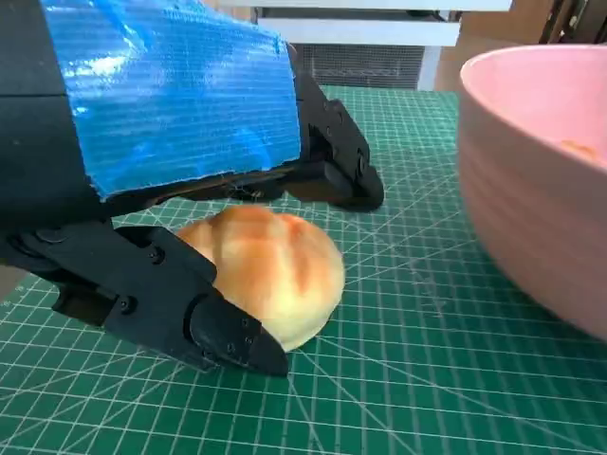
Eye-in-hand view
**Question:** For this image, is point (304, 365) less than 30 cm away from the camera? True or false?
**Answer:** True

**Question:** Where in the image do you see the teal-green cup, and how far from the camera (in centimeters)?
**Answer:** I can't see the teal-green cup here.

